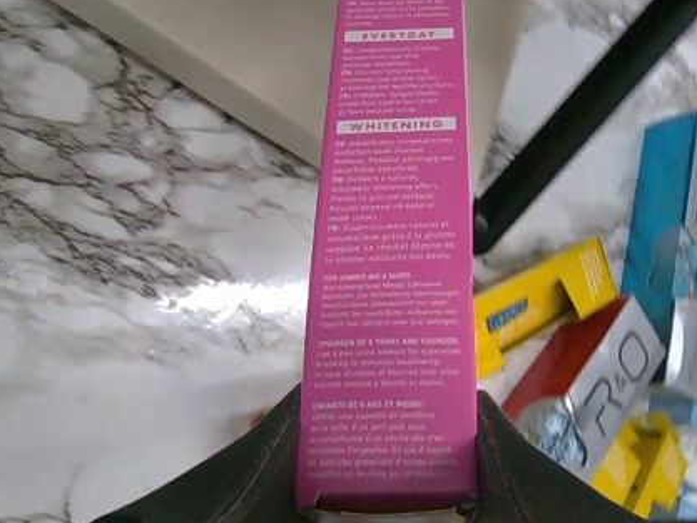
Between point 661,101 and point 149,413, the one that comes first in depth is point 149,413.
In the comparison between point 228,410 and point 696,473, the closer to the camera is point 228,410.
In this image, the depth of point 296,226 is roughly 29.1 centimetres.
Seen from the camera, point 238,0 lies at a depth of 25.9 centimetres.
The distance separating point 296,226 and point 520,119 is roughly 16.2 centimetres.
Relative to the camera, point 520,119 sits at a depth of 37.6 centimetres.
